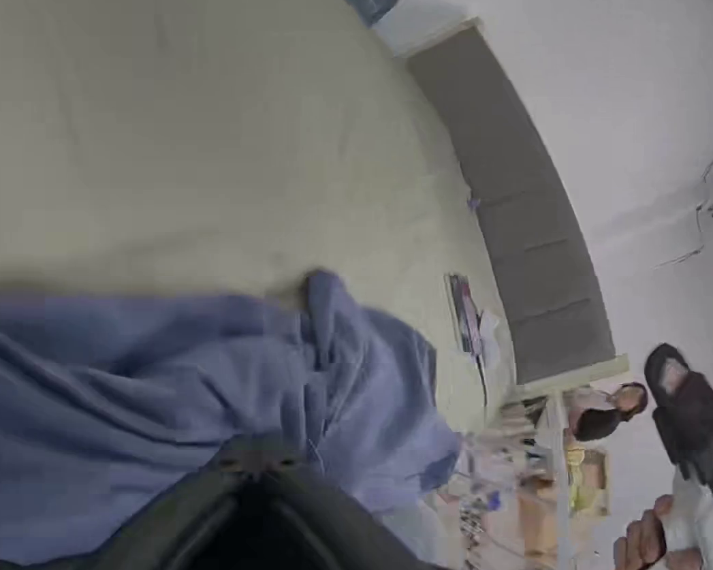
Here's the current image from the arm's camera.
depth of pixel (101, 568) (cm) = 4.5
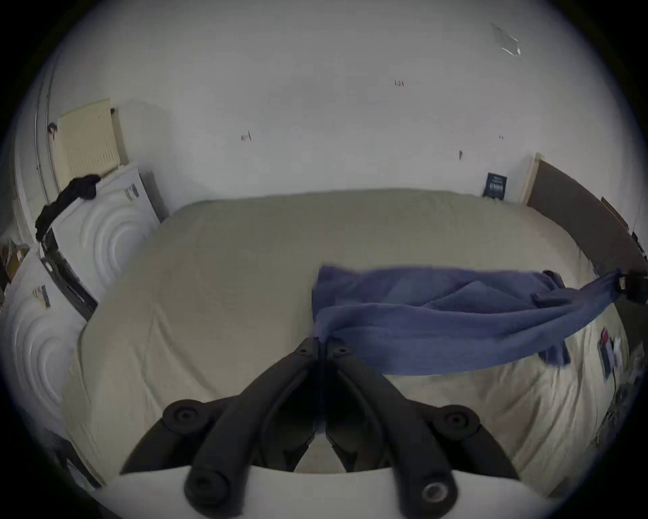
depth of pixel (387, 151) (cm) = 69.6
